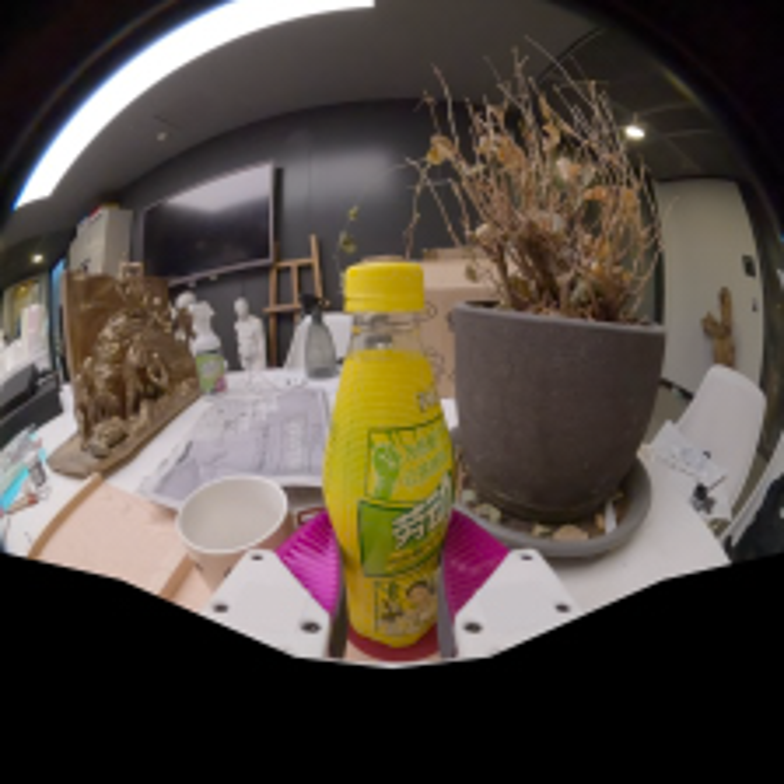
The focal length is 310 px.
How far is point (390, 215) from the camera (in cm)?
205.3
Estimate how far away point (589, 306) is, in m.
0.215
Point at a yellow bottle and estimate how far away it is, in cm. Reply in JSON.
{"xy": [386, 460], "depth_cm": 10.0}
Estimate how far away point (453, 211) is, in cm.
204.4
